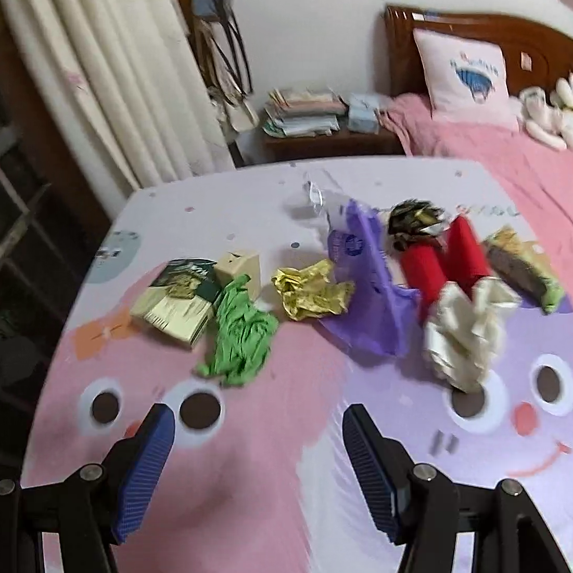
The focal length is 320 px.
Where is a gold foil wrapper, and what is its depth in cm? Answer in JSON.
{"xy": [310, 294], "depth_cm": 31.9}
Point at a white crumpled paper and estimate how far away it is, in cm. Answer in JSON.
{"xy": [463, 333], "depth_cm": 23.1}
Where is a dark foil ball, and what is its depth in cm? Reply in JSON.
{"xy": [417, 219], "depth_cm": 31.5}
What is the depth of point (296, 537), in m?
0.221
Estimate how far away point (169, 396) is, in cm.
32.1
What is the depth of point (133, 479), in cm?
8.0
